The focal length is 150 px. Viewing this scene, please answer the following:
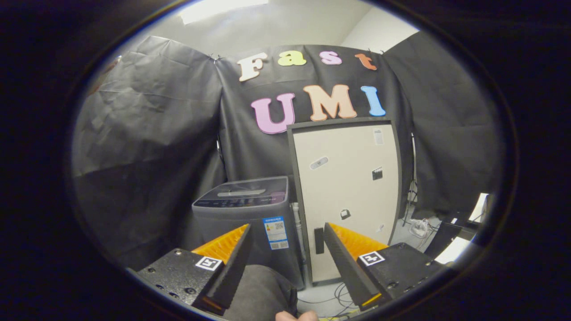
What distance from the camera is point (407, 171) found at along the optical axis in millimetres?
866

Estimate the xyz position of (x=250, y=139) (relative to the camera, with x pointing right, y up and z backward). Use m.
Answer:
(-0.253, 0.207, -0.937)

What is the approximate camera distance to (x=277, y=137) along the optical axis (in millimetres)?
925

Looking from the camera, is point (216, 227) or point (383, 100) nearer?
point (216, 227)

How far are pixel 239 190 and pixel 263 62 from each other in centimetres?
106.3

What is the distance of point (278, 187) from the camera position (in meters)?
0.585

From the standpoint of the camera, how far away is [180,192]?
0.562 m

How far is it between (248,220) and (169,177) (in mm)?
449

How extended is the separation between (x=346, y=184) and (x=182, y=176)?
722mm

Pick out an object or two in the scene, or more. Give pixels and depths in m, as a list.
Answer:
- grey top-loading washing machine [250,218]: 0.408 m

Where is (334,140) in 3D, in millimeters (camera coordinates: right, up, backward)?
(126, 82, -388)

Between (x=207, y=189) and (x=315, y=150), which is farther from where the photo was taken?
(x=207, y=189)

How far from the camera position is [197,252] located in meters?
0.075

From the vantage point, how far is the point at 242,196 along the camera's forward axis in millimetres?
508

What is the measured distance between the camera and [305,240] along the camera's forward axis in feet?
1.362

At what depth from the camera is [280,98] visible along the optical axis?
2.861 feet

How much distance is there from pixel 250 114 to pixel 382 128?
32.33 inches
